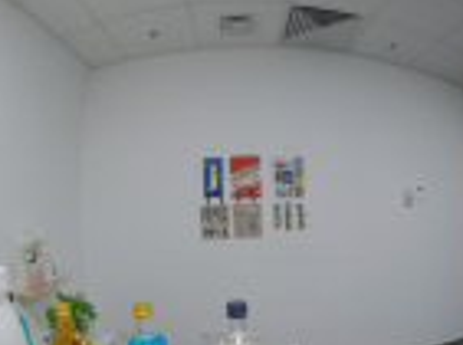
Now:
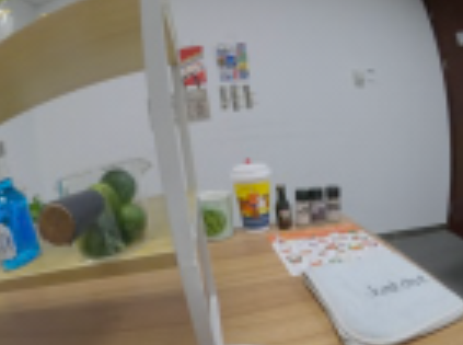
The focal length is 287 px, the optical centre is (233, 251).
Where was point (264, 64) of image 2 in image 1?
[319, 182]
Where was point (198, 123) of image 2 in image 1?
[250, 240]
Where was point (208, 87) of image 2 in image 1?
[263, 202]
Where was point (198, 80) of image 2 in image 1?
[254, 193]
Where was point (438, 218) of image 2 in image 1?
out of view
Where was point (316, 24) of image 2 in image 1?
[373, 137]
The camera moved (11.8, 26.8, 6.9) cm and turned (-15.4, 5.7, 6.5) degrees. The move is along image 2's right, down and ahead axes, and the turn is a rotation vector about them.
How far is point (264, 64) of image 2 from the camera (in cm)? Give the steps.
Same point in image 1: (319, 182)
Lens distortion: too large to triangulate
Estimated depth ≈ 165.8 cm
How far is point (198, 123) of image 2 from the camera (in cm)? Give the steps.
Same point in image 1: (250, 240)
Lens distortion: too large to triangulate
Estimated depth ≈ 177.9 cm
